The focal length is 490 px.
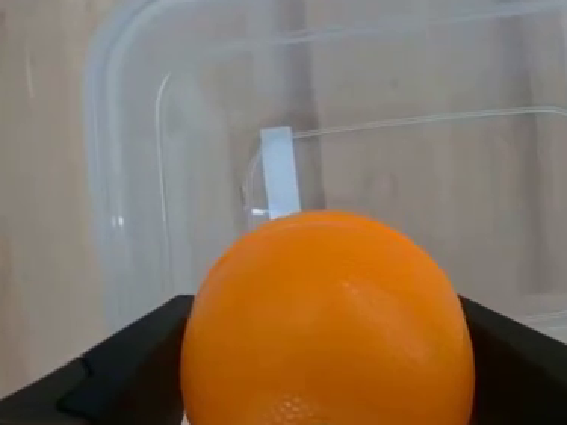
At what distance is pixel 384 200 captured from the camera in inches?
7.27

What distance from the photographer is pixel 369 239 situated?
0.272ft

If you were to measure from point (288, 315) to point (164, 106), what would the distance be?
0.139m

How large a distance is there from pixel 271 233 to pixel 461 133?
123 millimetres

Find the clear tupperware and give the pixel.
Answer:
(402, 136)

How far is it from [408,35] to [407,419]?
15.2cm

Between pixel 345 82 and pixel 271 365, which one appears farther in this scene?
pixel 345 82

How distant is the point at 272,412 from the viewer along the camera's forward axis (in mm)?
72

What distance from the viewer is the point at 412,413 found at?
7.2 centimetres

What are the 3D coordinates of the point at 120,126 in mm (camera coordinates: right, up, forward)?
(-64, 34, 193)

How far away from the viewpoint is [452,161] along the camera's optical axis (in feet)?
0.600

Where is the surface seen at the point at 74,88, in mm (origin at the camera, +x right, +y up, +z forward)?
(-83, 49, 195)

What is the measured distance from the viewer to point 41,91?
19.6 cm

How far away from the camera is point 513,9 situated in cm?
18.2

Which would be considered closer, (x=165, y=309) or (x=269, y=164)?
(x=165, y=309)

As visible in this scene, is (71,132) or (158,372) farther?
(71,132)

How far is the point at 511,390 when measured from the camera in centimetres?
7.9

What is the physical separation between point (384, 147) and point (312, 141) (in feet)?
0.090
